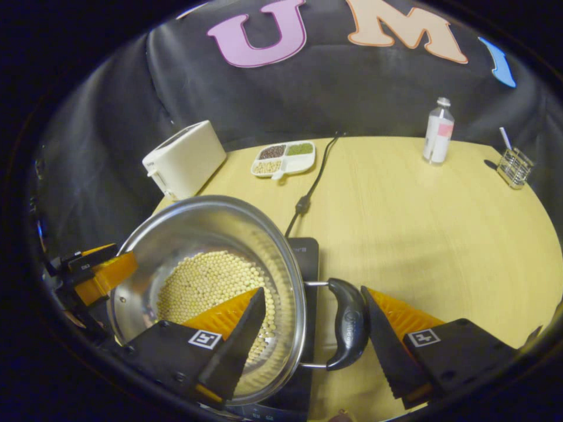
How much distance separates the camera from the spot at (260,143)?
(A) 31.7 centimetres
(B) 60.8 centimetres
(B) 60.8 centimetres

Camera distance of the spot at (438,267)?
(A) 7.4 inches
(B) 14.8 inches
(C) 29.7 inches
(A) 7.4 inches

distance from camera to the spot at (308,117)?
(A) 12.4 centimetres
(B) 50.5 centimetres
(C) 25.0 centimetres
(B) 50.5 centimetres

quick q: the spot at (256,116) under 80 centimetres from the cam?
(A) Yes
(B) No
(A) Yes

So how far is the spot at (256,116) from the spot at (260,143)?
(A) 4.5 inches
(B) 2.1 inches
(A) 4.5 inches

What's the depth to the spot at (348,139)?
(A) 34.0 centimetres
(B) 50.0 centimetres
(B) 50.0 centimetres

